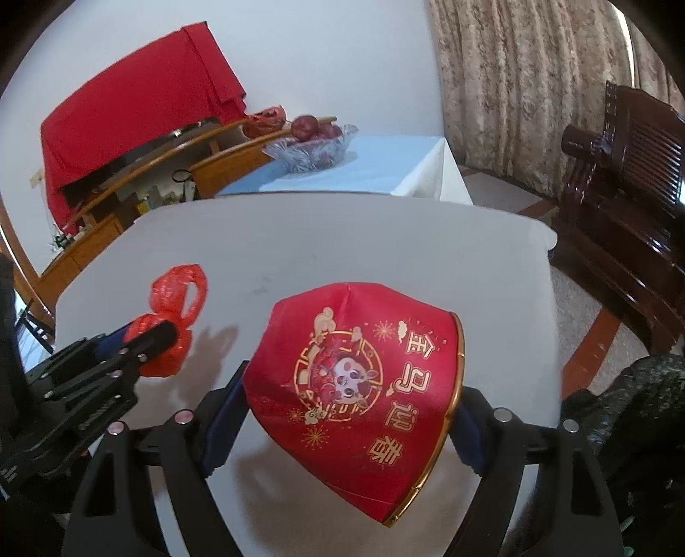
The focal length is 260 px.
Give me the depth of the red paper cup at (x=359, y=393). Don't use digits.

nine centimetres

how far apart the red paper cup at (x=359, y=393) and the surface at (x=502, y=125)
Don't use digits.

two hundred twenty centimetres

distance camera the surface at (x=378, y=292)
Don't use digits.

eleven centimetres

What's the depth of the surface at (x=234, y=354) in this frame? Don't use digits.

twenty-four centimetres

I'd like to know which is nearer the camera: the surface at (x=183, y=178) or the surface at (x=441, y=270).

the surface at (x=441, y=270)

